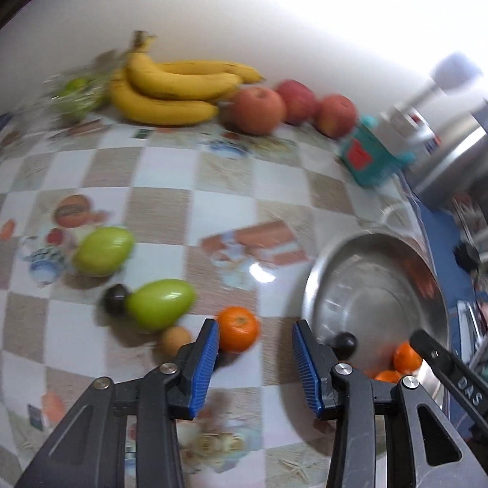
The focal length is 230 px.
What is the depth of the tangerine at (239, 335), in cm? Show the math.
Physical size ≈ 3.5 cm
Opposite edges: (235, 306), (242, 352)
Apparent size = √((242 − 235)² + (352 − 306)²) = 47 px
Depth = focal length × physical size ÷ apparent size = 230 × 3.5 ÷ 47 = 17.1 cm
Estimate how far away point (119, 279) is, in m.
0.177
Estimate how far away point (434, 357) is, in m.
0.127
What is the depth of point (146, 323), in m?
0.146
